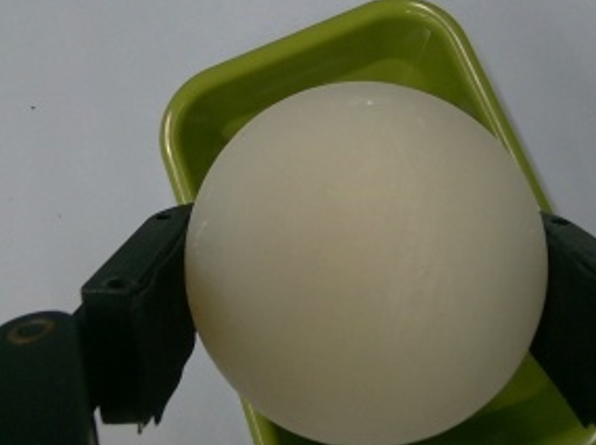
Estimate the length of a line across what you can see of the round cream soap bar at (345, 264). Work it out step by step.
Real span: about 6.2 cm
Opposite edges: (187, 264), (544, 264)
Span in pixels = 544 - 187 = 357 px
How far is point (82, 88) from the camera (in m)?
0.180
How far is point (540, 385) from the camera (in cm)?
12.1
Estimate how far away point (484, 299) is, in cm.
7.2
